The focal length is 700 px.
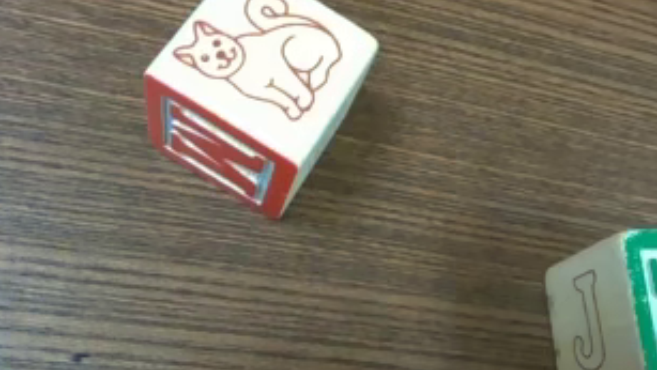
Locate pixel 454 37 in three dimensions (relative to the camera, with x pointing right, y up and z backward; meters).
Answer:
(0.032, 0.037, -0.178)

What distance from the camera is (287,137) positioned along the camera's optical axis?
0.122 metres

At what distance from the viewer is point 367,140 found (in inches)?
6.36

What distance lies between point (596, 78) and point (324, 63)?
3.58 inches

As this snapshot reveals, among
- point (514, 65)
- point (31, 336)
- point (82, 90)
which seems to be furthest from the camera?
point (514, 65)

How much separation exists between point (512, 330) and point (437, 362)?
20mm

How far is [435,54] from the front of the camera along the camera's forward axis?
175 mm

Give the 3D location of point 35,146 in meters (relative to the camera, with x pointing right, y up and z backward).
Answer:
(-0.059, 0.007, -0.146)

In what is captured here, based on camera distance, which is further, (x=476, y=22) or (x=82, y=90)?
(x=476, y=22)

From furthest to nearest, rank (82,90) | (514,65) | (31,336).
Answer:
1. (514,65)
2. (82,90)
3. (31,336)

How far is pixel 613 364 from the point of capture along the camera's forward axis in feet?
0.417

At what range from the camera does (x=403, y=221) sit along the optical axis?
0.155m

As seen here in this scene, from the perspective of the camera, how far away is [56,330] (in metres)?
0.133

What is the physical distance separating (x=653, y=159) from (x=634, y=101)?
1.7 cm

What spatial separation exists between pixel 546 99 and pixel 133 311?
11.2 centimetres

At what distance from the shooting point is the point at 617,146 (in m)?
0.177

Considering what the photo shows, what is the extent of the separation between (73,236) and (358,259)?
0.057 m

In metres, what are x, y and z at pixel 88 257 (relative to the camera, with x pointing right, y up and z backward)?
(-0.047, -0.015, -0.140)

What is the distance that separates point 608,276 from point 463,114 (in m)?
0.057

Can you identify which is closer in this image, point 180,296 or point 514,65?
point 180,296

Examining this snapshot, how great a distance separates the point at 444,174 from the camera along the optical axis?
0.531 feet

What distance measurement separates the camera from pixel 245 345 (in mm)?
139

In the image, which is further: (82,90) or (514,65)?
(514,65)
